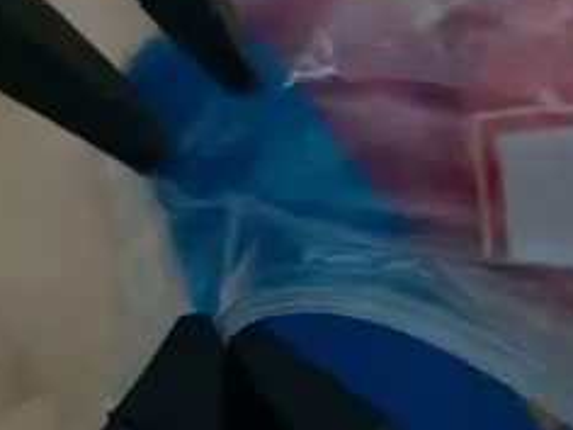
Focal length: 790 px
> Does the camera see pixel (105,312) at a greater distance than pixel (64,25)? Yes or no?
yes
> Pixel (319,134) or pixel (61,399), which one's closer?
pixel (319,134)
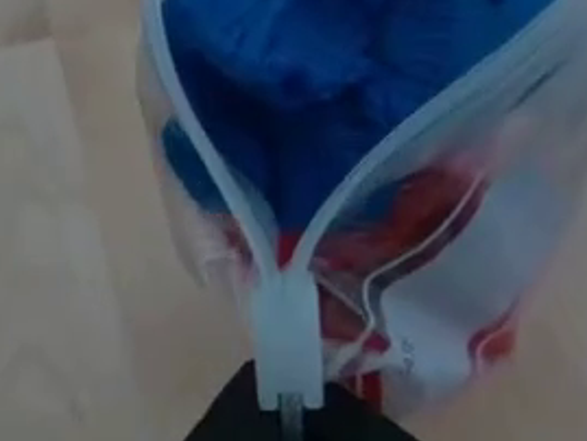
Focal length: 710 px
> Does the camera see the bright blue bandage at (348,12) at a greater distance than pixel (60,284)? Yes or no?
no
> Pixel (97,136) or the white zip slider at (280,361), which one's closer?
the white zip slider at (280,361)
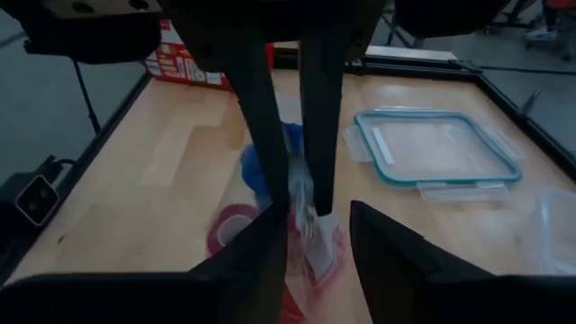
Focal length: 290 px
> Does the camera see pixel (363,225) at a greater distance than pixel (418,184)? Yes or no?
no
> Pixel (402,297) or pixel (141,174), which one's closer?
pixel (402,297)
